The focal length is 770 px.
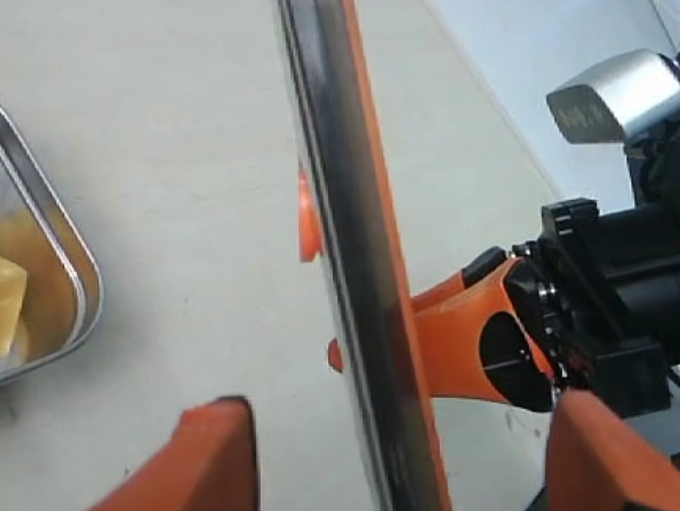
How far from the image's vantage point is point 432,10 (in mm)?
828

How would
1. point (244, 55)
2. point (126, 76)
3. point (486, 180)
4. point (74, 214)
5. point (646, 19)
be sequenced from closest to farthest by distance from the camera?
point (74, 214) < point (126, 76) < point (244, 55) < point (486, 180) < point (646, 19)

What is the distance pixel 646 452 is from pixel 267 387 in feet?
1.278

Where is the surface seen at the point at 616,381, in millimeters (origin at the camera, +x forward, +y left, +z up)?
(239, -87, -40)

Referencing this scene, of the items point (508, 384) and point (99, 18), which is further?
point (99, 18)

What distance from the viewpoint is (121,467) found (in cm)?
39.0

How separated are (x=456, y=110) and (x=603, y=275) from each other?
0.505 meters

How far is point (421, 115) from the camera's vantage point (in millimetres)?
700

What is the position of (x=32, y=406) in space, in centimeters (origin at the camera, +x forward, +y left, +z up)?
(37.9, 14.4, -7.1)

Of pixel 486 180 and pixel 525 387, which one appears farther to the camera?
pixel 486 180

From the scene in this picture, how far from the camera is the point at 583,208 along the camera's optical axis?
0.916 ft

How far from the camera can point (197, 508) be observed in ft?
0.296

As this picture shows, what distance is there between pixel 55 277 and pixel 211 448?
29.2 cm

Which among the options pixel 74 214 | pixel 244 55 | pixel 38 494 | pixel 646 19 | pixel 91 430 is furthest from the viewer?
pixel 646 19

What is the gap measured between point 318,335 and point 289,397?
2.24 inches

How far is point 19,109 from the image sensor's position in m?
0.473

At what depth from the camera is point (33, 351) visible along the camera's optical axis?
372 millimetres

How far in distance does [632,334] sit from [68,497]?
26.2 centimetres

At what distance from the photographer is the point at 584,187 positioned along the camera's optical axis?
2.716 ft

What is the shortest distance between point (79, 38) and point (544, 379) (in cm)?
40.6

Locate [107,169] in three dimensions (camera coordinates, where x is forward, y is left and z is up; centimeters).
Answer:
(48.8, 14.2, 5.3)

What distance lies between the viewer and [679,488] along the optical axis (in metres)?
0.086

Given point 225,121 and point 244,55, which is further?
point 244,55
